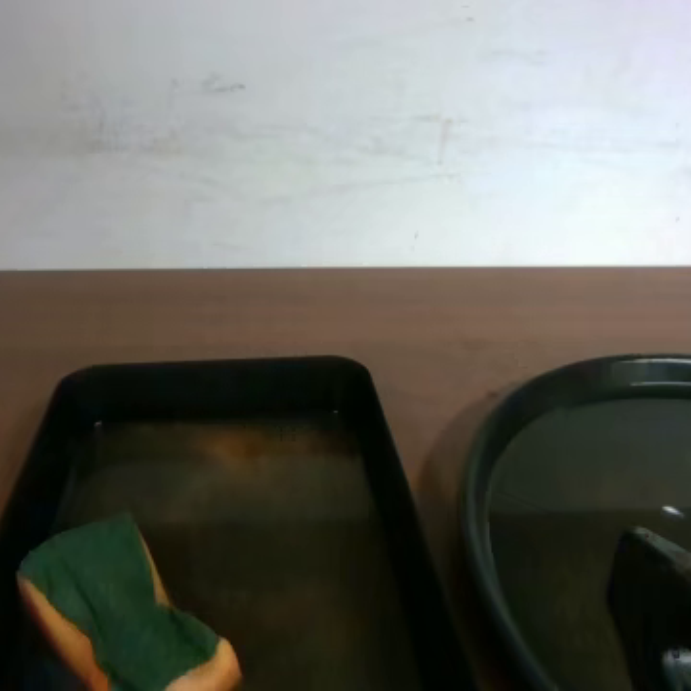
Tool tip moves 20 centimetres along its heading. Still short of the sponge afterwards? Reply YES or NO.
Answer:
NO
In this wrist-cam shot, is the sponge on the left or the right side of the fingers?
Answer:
left
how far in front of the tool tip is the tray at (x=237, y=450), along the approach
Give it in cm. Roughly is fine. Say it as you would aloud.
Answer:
twenty-four centimetres
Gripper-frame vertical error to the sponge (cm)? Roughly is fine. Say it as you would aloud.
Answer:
down thirteen centimetres
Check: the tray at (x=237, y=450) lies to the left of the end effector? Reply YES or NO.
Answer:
YES
